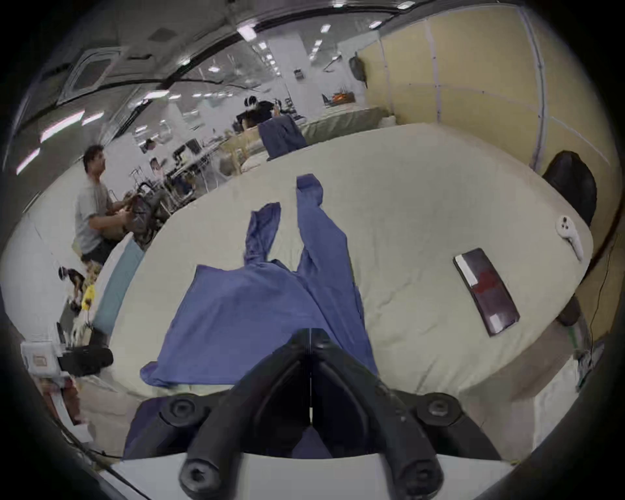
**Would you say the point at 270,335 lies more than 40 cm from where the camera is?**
No.

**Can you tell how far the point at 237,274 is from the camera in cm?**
I'd say 42.7 cm.

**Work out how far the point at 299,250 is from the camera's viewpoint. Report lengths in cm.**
I'd say 42.5 cm.

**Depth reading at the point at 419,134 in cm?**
72.2 cm, roughly.

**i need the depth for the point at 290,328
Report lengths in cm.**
The point at 290,328 sits about 29.2 cm away.

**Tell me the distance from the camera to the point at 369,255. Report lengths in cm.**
35.5 cm.

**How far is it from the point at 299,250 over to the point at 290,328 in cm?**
Straight line: 18.6 cm.

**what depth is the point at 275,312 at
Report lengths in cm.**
Maybe 32.4 cm.

